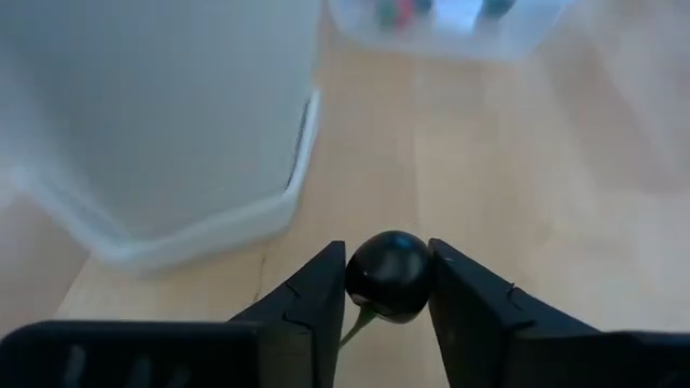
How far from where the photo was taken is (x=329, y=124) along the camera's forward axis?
211 millimetres

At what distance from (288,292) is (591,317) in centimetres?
14.3

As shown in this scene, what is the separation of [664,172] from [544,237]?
10.2 centimetres

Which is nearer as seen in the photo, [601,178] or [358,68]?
[601,178]

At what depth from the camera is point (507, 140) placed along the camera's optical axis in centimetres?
21.3

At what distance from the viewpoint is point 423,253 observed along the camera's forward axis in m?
0.094

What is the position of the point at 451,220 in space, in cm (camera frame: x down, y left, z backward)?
(1.1, -5.1, -17.4)

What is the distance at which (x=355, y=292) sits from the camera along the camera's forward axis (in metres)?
0.100

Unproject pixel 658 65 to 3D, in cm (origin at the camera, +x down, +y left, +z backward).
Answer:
(-10.7, -25.1, -28.0)

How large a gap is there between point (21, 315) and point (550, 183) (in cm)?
25.3

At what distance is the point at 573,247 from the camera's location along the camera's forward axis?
0.168 meters

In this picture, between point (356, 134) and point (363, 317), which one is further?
point (356, 134)

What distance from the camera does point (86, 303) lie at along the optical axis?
138 millimetres

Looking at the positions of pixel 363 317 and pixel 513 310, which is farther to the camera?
pixel 363 317

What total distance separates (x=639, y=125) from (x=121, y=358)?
0.300 meters

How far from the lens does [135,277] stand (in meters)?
0.145

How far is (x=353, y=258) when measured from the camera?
0.337 ft
